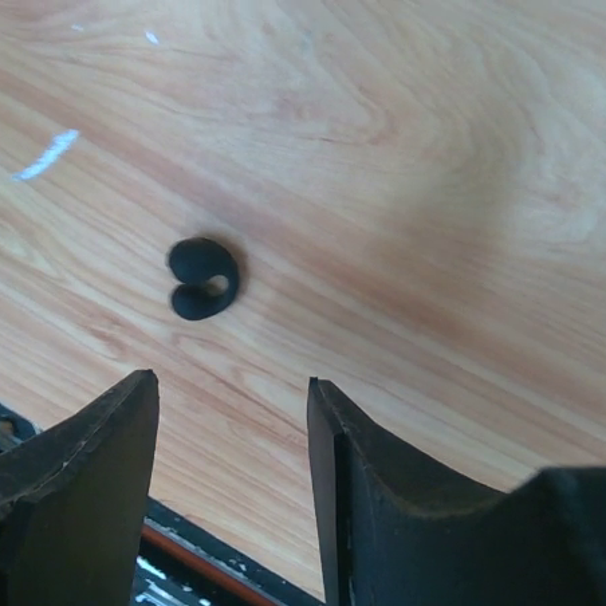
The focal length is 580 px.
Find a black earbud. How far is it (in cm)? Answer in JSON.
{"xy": [201, 262], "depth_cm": 17.5}
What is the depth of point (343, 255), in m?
0.169
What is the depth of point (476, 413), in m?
0.174
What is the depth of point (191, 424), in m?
0.213
